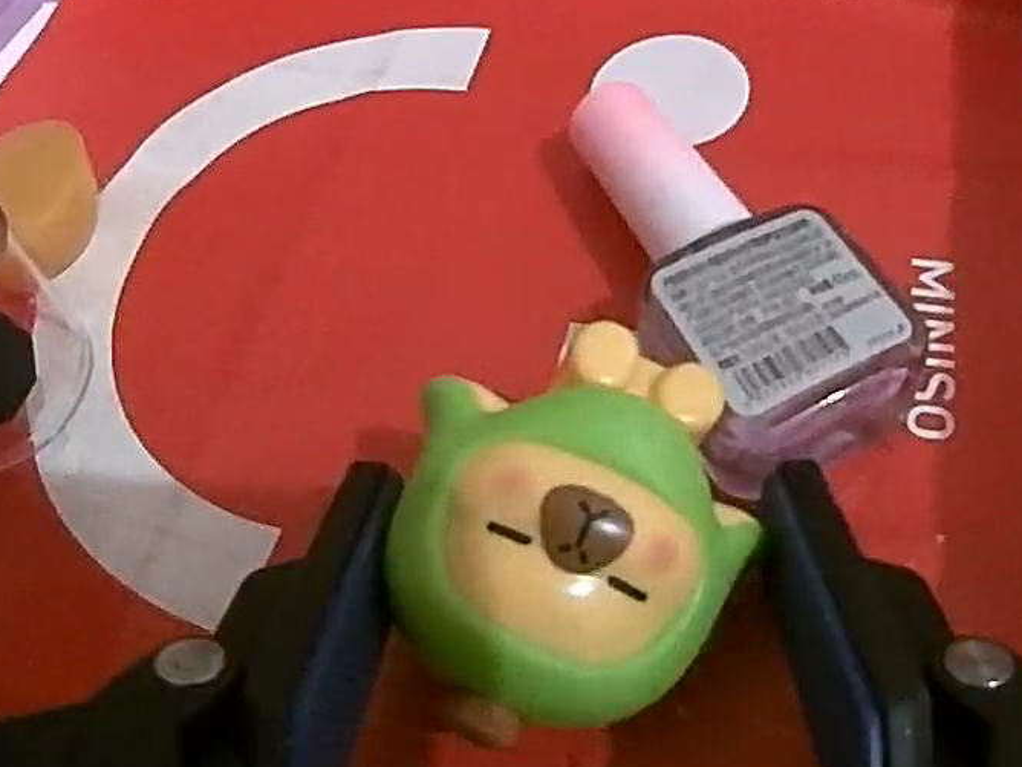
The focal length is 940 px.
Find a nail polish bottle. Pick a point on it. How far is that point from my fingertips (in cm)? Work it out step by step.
Where the fingertips would meet: pixel (588, 507), depth ≈ 12.9 cm
Nail polish bottle: pixel (768, 299), depth ≈ 13.1 cm
Forward = object depth − fingertip depth = 13.1 − 12.9 = 0.2 cm
Right of the fingertips ≈ 2.5 cm
Down from the fingertips ≈ -2.9 cm
Straight-line distance = √(forward² + right² + down²) = √(0.2² + 2.5² + (-2.9)²) = 3.8 cm
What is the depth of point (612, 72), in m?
0.194
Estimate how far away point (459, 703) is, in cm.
9.9
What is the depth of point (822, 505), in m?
0.105
